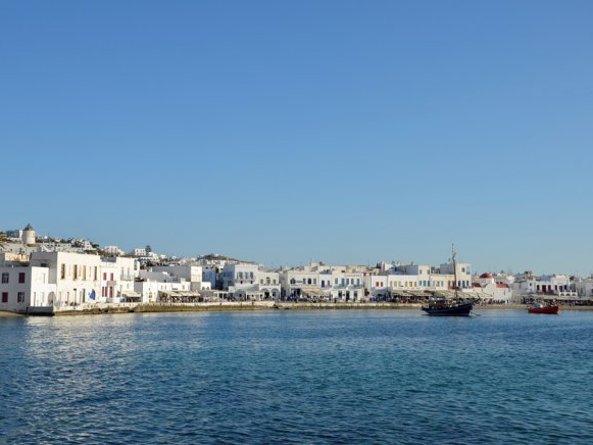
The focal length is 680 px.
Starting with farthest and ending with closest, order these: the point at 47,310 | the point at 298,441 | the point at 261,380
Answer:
the point at 47,310, the point at 261,380, the point at 298,441

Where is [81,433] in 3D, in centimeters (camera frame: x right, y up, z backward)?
(-660, -646, -2087)

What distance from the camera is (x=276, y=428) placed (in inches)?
858

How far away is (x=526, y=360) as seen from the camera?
140 ft

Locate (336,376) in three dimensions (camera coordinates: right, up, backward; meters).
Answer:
(1.96, -7.57, -33.71)

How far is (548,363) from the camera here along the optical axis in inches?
1618

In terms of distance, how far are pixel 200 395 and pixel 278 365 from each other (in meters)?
10.2

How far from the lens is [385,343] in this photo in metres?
53.3

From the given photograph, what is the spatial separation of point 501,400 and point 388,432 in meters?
8.09

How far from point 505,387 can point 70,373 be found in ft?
67.0

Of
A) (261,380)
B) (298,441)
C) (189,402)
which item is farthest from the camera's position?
(261,380)

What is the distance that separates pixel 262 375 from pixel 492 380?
11.2 meters

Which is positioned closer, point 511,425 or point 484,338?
point 511,425

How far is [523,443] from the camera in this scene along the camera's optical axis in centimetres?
2045

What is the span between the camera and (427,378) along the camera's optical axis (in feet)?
110

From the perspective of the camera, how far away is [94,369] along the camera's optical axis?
112 feet

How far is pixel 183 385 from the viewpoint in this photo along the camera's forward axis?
98.9ft

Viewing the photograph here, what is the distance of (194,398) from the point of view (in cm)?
2693

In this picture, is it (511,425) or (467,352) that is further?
(467,352)

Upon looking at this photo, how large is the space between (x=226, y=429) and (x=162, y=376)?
39.7 ft

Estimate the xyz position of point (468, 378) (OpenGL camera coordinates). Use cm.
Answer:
(852, -769, -3387)

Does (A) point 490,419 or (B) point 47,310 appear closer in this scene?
(A) point 490,419

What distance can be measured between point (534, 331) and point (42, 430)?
6159 cm
